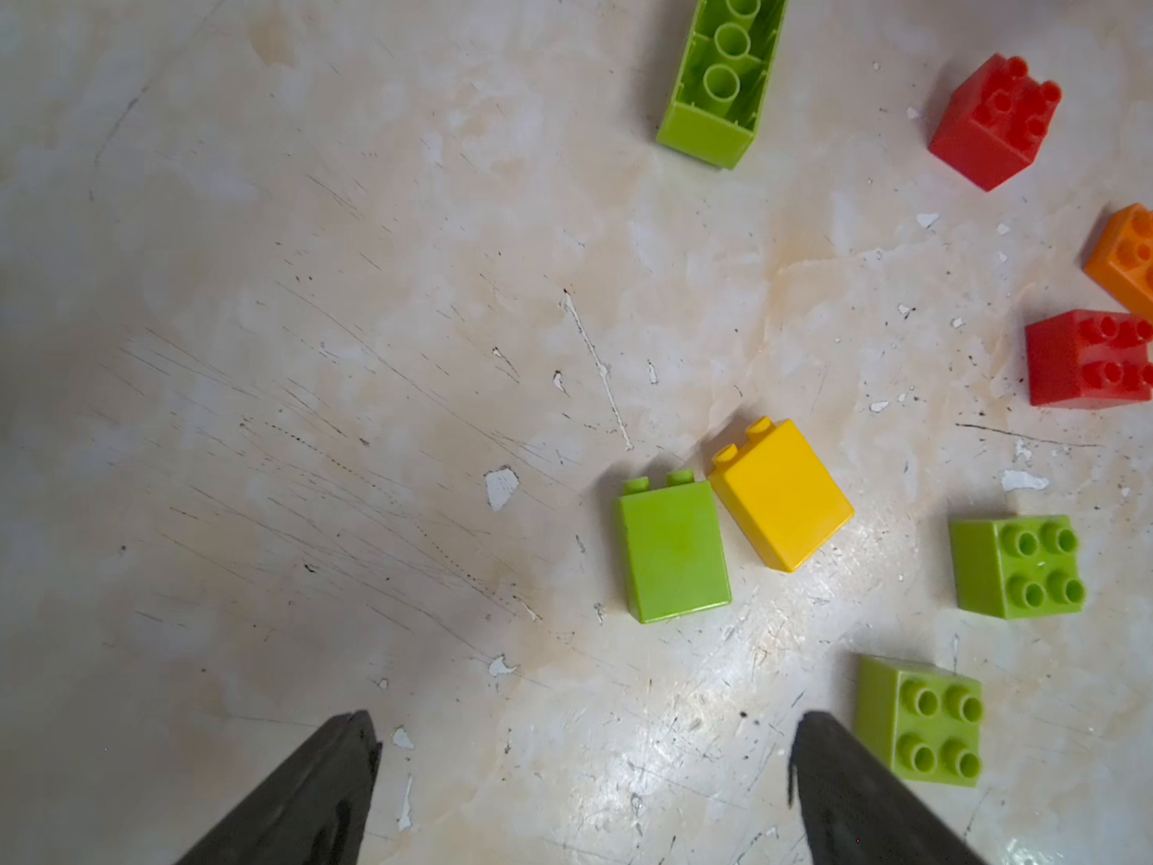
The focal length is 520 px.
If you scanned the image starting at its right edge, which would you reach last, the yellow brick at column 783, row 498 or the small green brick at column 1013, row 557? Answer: the yellow brick
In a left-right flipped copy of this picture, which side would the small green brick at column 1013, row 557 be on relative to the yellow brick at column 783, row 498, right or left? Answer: left
